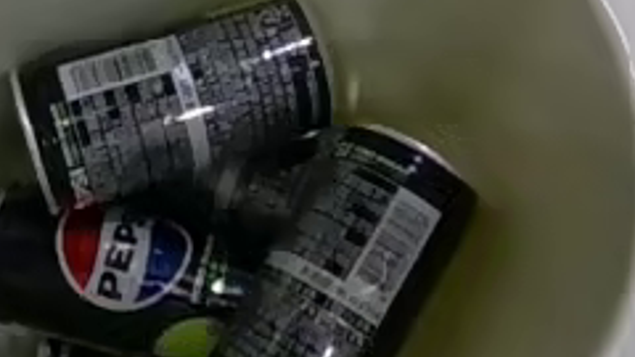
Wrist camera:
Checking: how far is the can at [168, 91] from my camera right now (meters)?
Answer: Close to 0.347m.
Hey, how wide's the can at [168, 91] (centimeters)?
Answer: 5.1cm or so.
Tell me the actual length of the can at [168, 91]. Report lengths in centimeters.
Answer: About 10.6cm, I think.
